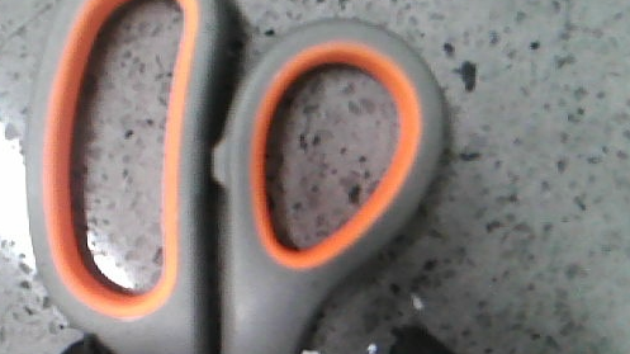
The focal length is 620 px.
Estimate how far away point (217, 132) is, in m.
0.120
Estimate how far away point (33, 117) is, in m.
0.116
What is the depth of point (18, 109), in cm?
12.5
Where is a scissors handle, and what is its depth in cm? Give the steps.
Location: (154, 329)
Endpoints: (31, 220), (208, 227)
Apparent size = √((208 − 31)² + (227 − 220)²) = 177 px
Real size ≈ 3.3 cm
Depth = focal length × real size ÷ apparent size = 620 × 3.3 ÷ 177 = 11.6 cm
